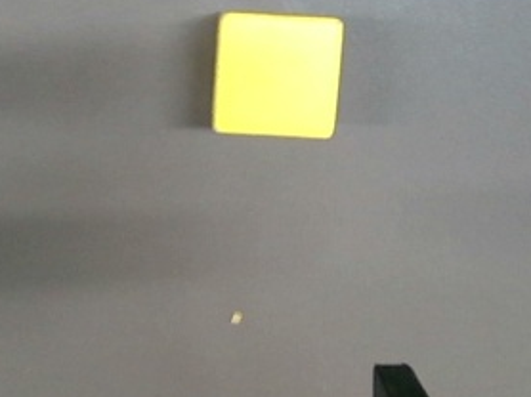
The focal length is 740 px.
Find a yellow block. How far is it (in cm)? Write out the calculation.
Location: (279, 60)
Endpoints: (217, 72), (339, 78)
Apparent span = √((339 - 217)² + (78 - 72)²) = 122 px
Physical span ≈ 4.9 cm
Depth = focal length · physical span / apparent span = 740 · 4.9 / 122 = 29.7 cm
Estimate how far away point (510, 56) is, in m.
0.346
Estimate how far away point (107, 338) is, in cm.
36.7
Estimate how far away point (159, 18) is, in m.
0.344
